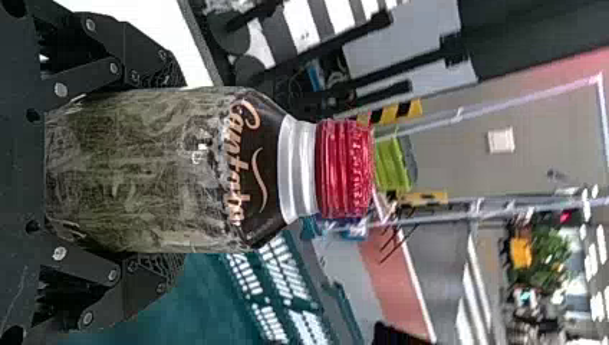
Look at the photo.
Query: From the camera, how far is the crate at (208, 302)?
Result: The distance from the camera to the crate at (208, 302) is 0.56 m.
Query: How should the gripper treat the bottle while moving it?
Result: Keep a firm but gentle grip around its body so it doesn't slip or get crushed.
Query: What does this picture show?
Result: It shows a red-capped bottle held sideways in the view by a black gripper in an indoor space.
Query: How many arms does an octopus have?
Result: An octopus has eight arms.
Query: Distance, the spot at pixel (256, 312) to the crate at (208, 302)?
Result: Going straight from the spot at pixel (256, 312) to the crate at (208, 302) covers 0.10 m.
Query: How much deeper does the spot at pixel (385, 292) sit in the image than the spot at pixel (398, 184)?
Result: Compared with the spot at pixel (398, 184), the spot at pixel (385, 292) is farther from the lens by 1.12 m.
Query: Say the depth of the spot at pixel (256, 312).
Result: The spot at pixel (256, 312) has a depth from the camera of 0.59 m.
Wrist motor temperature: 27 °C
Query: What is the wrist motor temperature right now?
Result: The wrist motor temperature is 27 °C.
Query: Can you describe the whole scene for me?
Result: A black gripper is holding a bottle with a red cap and a black and silver neck, and the view is turned on its side. Below the bottle is a teal surface with slots in it. Behind it is an indoor space with pale walls, yellow and black striped markings and some green foliage.
